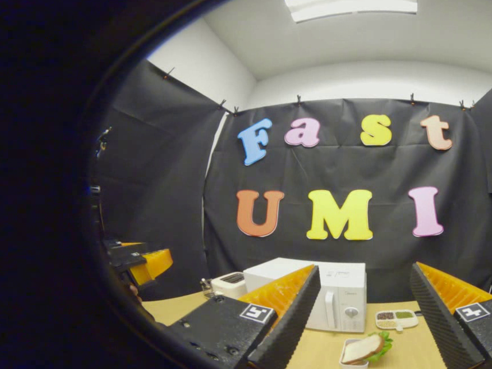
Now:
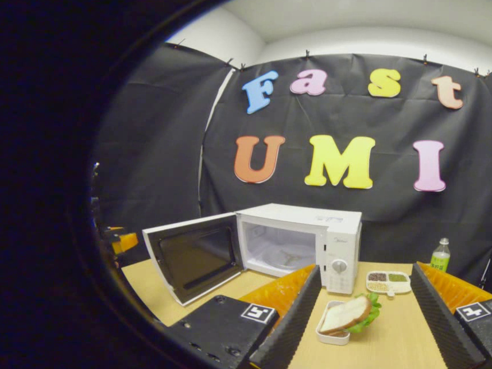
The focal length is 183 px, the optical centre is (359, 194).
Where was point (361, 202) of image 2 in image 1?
[363, 252]
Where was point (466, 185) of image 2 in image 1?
[461, 224]
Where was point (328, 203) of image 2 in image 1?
[331, 255]
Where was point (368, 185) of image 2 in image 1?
[369, 236]
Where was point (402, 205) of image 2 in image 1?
[403, 251]
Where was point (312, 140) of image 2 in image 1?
[311, 195]
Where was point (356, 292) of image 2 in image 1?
[368, 330]
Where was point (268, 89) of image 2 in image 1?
[264, 140]
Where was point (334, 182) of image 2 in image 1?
[335, 236]
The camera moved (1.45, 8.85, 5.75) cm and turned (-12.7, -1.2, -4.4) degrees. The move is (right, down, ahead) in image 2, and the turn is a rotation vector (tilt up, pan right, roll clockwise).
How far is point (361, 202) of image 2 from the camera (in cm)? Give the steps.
Same point in image 1: (363, 252)
Lens distortion: too large to triangulate
Depth by eye ≈ 90.6 cm
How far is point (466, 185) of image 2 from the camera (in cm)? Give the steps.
Same point in image 1: (461, 224)
Lens distortion: too large to triangulate
Depth by eye ≈ 84.9 cm
